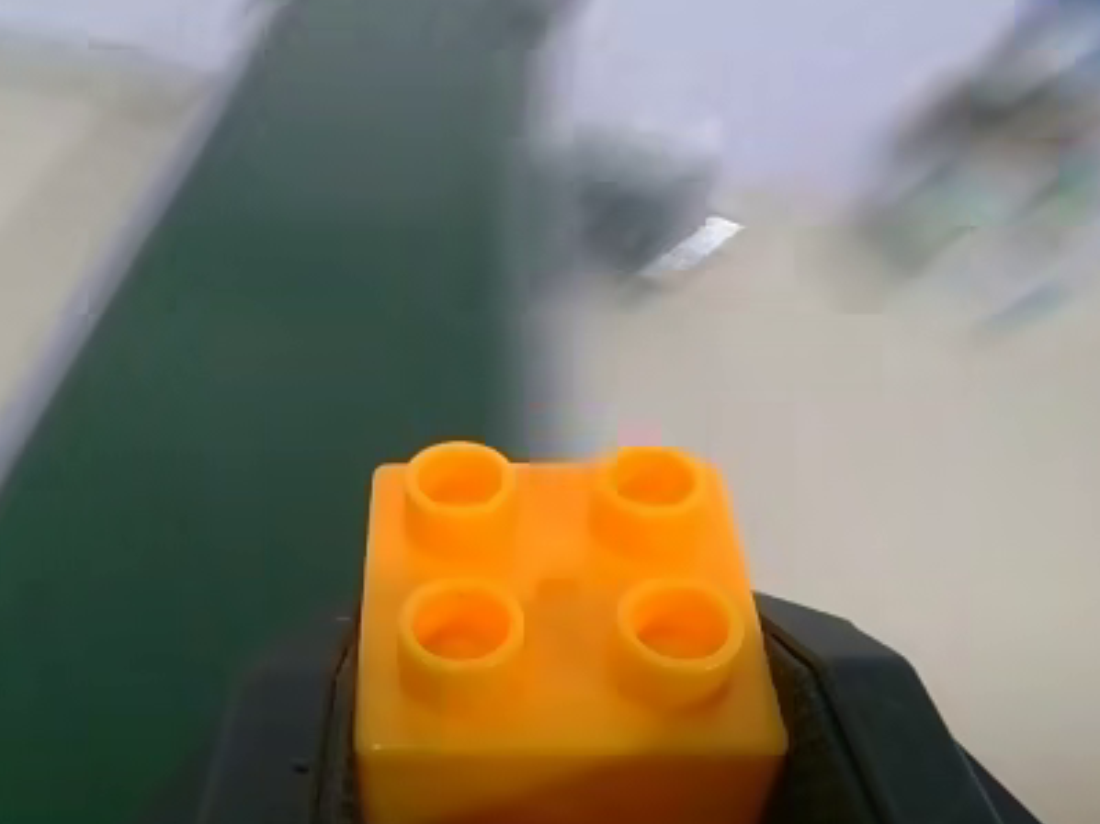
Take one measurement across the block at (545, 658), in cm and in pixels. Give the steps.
True size ≈ 2.9 cm
Opposite edges: (359, 658), (762, 658)
Size in the image = 762 - 359 = 403 px
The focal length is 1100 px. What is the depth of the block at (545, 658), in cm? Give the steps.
Depth = focal length × true size / size in the image = 1100 × 2.9 / 403 = 7.9 cm
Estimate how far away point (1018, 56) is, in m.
0.413
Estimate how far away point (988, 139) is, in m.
0.424
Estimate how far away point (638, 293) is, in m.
0.420
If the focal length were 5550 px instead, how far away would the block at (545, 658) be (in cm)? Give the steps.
Depth = focal length × true size / size in the image = 5550 × 2.9 / 403 = 39.9 cm
